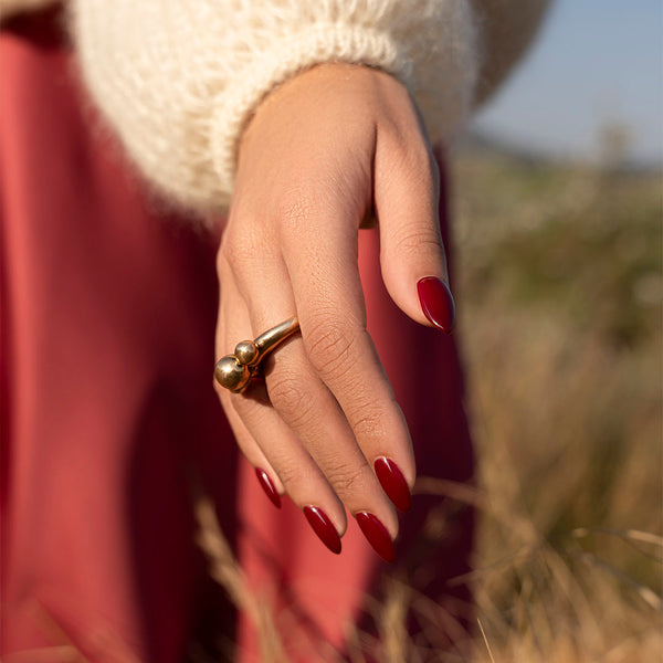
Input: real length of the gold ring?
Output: 34 millimeters
